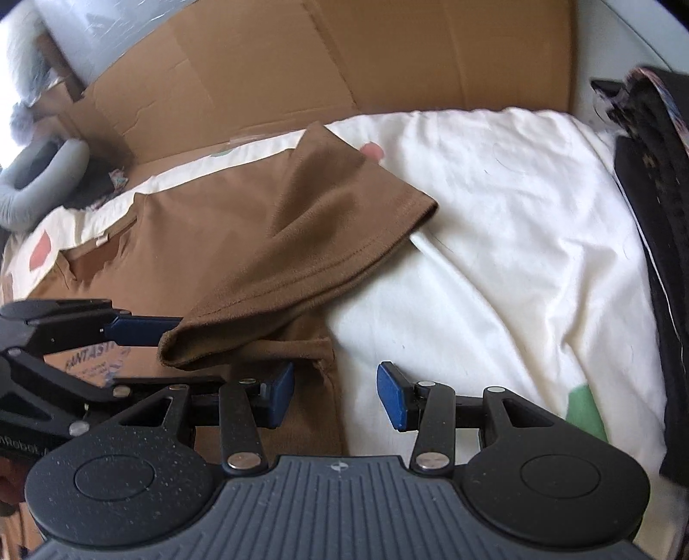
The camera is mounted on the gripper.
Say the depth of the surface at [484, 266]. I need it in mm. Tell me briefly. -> The distance from the camera to the surface at [484, 266] is 161 mm.
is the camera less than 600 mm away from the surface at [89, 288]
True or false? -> True.
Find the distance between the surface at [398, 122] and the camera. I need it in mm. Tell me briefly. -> In this image, the depth of the surface at [398, 122] is roughly 257 mm.
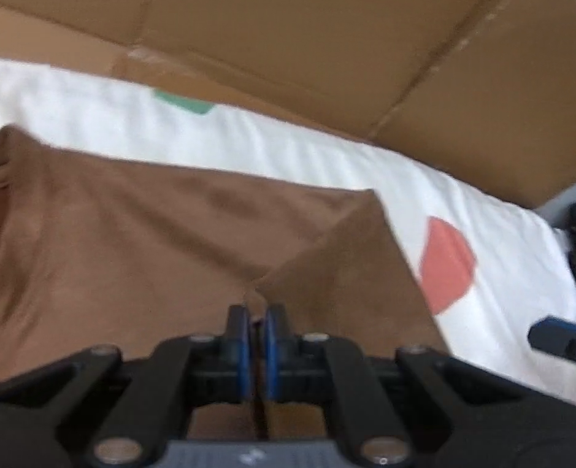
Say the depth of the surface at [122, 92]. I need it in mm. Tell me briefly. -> The distance from the camera to the surface at [122, 92] is 233 mm.
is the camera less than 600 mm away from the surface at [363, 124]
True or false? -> True.
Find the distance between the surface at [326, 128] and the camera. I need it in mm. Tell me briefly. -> In this image, the depth of the surface at [326, 128] is roughly 337 mm.
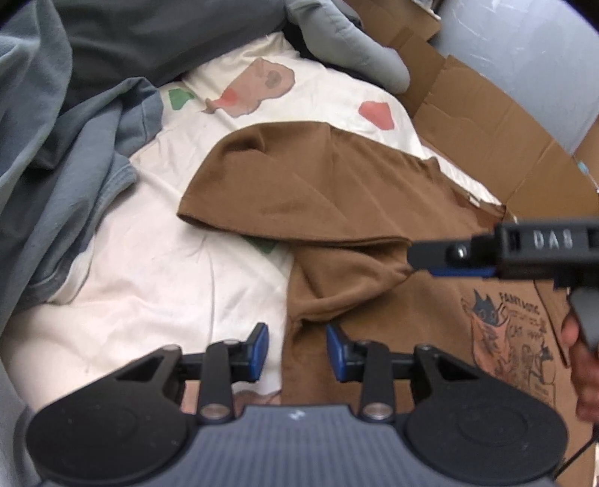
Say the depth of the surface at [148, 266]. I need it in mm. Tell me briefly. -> The distance from the camera to the surface at [148, 266] is 161 mm.
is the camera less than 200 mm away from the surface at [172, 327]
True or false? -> True.
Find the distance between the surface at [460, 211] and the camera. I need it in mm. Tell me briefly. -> In this image, the depth of the surface at [460, 211] is roughly 307 mm.
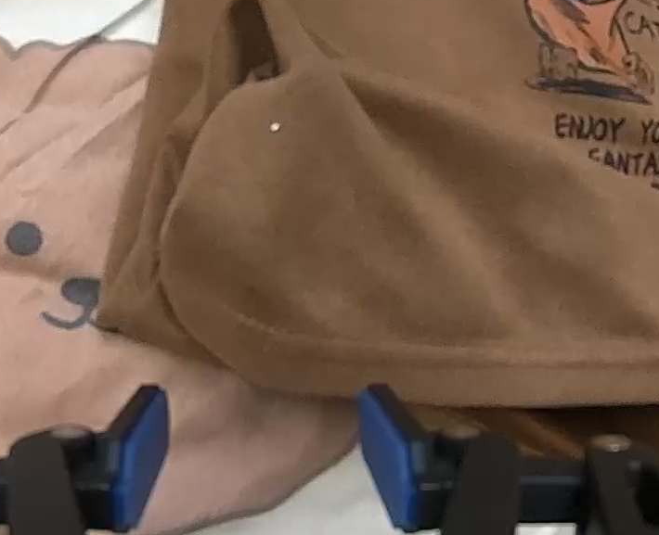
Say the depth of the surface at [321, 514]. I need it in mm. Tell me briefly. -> The distance from the camera to the surface at [321, 514] is 190 mm.
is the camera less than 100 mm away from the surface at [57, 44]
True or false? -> False.
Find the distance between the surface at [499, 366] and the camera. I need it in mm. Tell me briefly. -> In this image, the depth of the surface at [499, 366] is roughly 172 mm.
